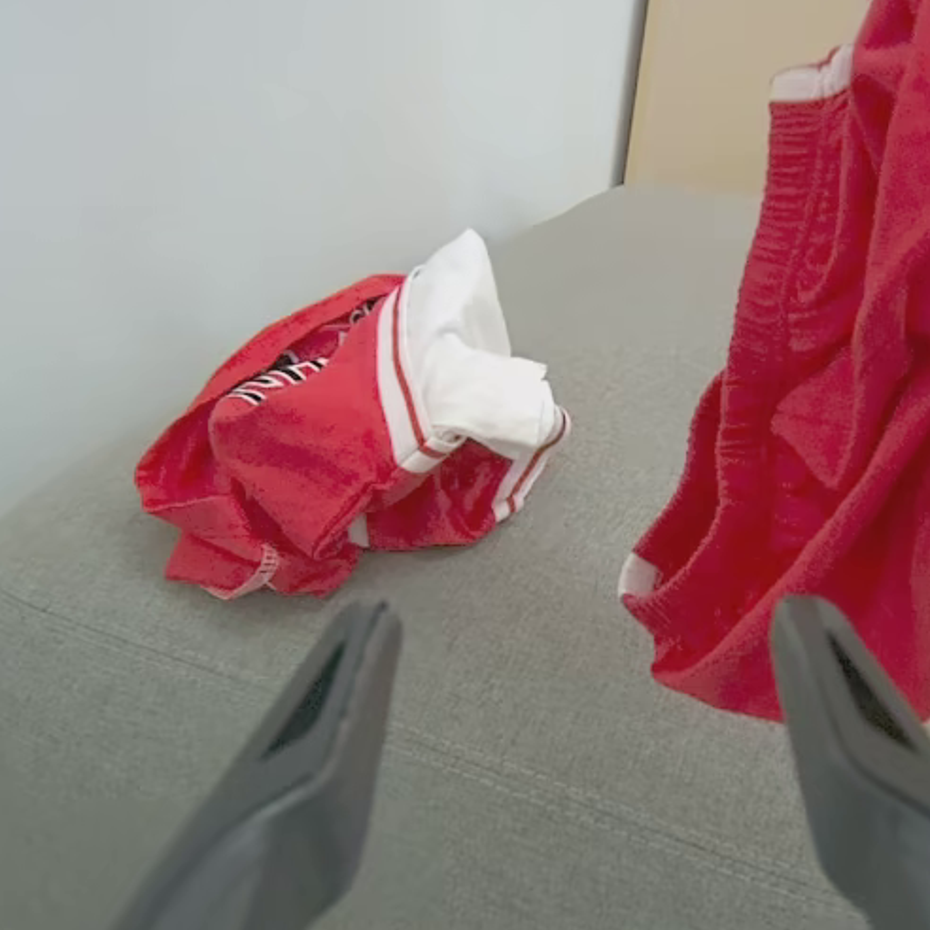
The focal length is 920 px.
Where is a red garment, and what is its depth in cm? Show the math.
Position in the image: (365, 433)
Opposite edges: (178, 525), (524, 359)
Span in the image = √((524 − 178)² + (525 − 359)²) = 384 px
Actual span ≈ 16.3 cm
Distance = focal length × actual span / span in the image = 920 × 16.3 / 384 = 39.1 cm
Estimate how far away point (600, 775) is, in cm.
34.3
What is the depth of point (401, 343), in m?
0.402
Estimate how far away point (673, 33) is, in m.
1.346
